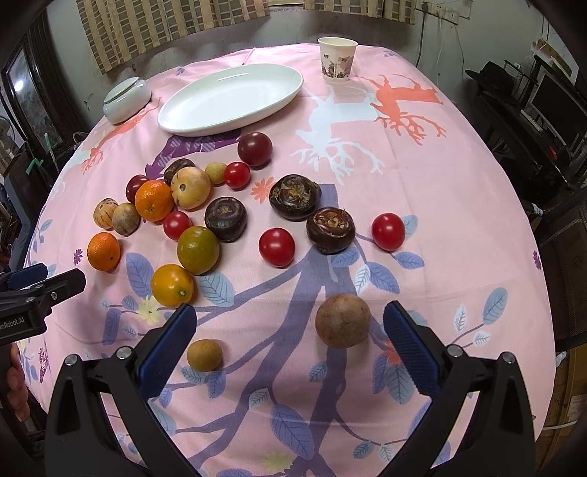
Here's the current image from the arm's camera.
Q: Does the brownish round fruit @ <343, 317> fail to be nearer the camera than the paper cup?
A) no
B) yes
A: A)
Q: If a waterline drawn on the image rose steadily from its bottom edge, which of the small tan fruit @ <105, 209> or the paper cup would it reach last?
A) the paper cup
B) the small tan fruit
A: A)
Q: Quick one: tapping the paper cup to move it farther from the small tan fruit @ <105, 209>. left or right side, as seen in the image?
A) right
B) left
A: B)
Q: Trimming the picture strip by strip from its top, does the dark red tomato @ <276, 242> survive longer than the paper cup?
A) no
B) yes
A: B)
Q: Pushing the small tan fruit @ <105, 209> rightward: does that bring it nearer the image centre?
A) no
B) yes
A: B)
